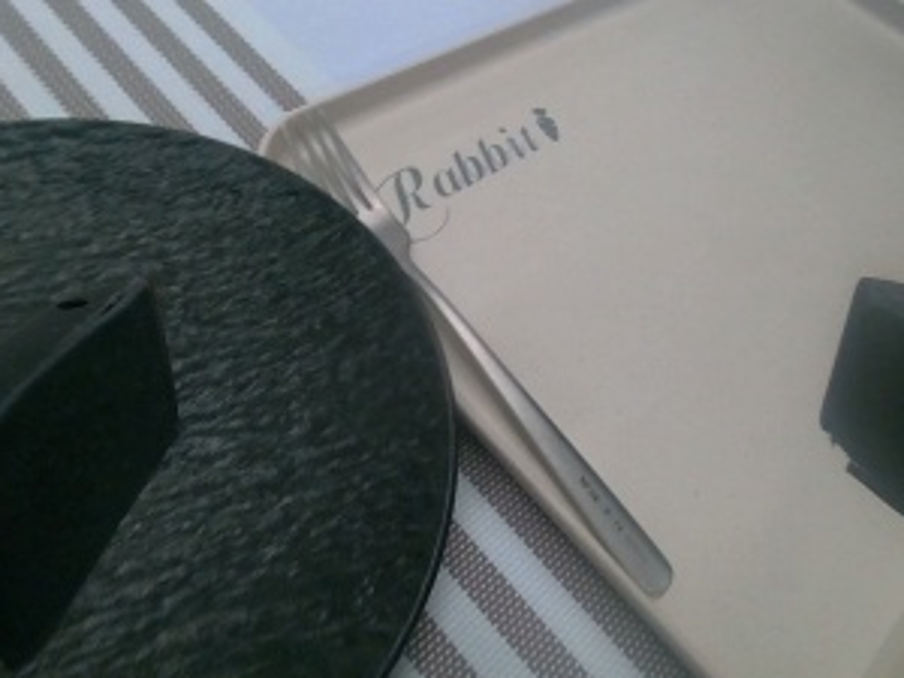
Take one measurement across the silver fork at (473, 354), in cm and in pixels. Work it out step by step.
True size ≈ 20.1 cm
Opposite edges: (293, 122), (659, 593)
Apparent size = √((659 - 293)² + (593 - 122)²) = 596 px
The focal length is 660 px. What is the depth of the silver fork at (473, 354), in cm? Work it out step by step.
Depth = focal length · true size / apparent size = 660 · 20.1 / 596 = 22.3 cm
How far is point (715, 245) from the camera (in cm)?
25.7
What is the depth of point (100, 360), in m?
0.070
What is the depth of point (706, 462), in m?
0.210
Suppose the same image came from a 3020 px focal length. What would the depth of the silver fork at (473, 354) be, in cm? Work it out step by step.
Depth = focal length · true size / apparent size = 3020 · 20.1 / 596 = 101.8 cm
